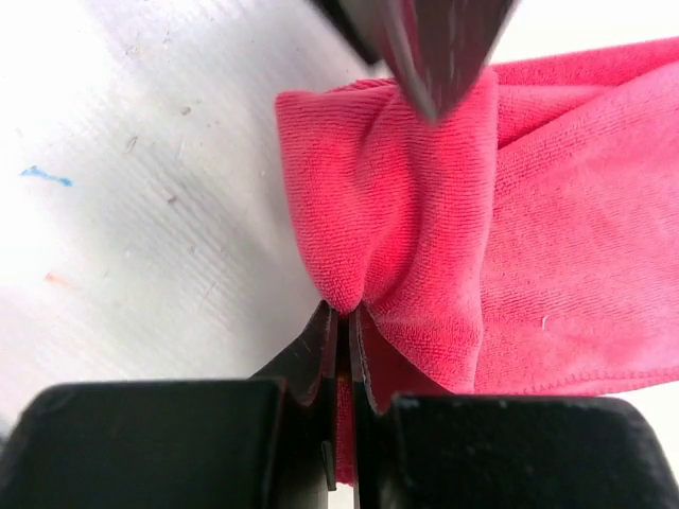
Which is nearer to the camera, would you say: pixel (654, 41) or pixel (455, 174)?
pixel (455, 174)

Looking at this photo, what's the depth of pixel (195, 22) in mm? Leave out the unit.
144

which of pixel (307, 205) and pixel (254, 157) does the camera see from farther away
pixel (254, 157)

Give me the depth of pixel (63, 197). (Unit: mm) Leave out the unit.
147

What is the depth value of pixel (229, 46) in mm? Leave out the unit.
146

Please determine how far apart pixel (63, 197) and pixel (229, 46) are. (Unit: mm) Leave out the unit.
80

